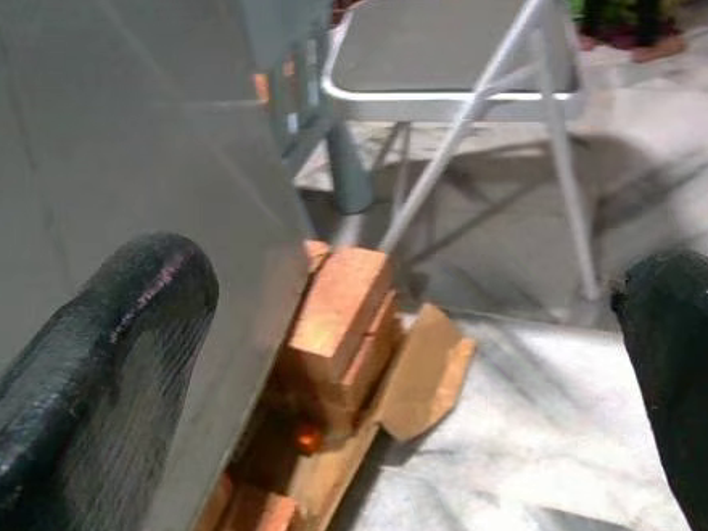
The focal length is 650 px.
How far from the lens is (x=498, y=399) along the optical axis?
3.238 ft

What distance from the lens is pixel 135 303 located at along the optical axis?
7.7cm

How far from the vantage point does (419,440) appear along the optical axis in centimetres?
95.7

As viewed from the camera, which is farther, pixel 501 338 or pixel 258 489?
pixel 501 338

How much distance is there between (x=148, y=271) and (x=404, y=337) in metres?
0.982

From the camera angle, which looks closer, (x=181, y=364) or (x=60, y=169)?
(x=181, y=364)

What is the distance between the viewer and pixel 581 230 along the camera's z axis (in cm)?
100.0

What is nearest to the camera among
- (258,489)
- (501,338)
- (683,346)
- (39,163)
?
(683,346)

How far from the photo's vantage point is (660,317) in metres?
0.089

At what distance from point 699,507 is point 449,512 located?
854 mm

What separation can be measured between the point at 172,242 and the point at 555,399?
96.0cm

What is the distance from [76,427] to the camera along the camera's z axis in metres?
0.061

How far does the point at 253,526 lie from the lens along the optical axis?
837 millimetres

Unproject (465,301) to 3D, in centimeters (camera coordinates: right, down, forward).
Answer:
(19.2, 6.2, 112.8)

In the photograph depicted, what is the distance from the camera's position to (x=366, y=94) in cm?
91.0

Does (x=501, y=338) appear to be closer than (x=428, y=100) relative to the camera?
No

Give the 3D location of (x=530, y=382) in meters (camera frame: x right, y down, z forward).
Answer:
(0.268, 0.177, 0.999)

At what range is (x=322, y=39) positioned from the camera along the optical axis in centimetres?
107.0

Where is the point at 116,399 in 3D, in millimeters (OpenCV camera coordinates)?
(-25, 14, 69)

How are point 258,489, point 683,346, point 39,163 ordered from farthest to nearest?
1. point 258,489
2. point 39,163
3. point 683,346

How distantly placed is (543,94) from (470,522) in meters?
0.576

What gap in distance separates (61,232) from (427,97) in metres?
0.557

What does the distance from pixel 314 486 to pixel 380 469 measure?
0.315ft
